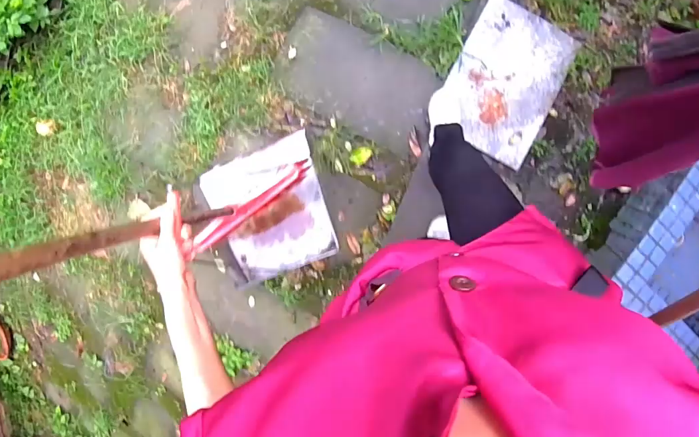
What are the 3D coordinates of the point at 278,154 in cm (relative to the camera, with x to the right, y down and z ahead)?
(-17.4, -15.8, 99.7)

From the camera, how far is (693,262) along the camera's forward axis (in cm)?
108.8

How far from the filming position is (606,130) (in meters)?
0.267

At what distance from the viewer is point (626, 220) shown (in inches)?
41.20

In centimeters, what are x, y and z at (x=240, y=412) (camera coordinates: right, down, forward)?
(-6.6, 11.0, 21.4)

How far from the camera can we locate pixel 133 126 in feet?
4.807

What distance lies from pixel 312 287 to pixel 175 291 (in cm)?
99.0

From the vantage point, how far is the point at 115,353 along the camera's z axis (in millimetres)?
1804

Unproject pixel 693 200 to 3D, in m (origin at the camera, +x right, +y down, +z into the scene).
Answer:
(0.946, -0.090, 0.849)

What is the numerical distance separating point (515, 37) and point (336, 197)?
0.786 meters

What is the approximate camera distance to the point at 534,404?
0.525 feet

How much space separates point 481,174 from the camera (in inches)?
25.85

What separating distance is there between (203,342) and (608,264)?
1.051 meters

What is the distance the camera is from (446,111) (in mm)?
1162

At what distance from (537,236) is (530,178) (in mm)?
849

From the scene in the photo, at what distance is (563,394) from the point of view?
167 mm

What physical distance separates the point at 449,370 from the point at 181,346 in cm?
34.0
